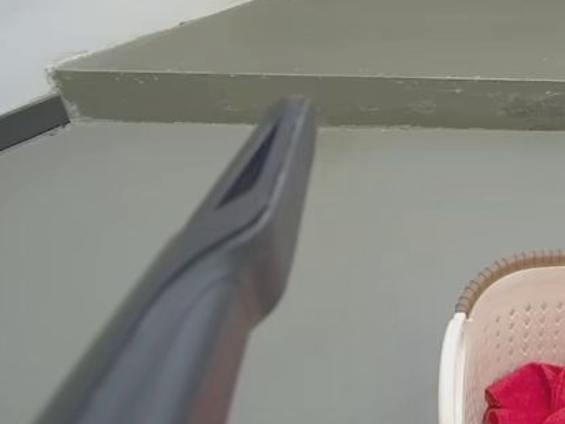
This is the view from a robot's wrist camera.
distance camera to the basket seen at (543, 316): 50.9 centimeters
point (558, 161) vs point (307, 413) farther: point (558, 161)
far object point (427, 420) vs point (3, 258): point (3, 258)
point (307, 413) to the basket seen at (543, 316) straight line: 20.8 centimeters
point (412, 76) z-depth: 76.3 centimeters
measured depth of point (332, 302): 65.5 centimeters
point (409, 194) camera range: 73.2 centimeters
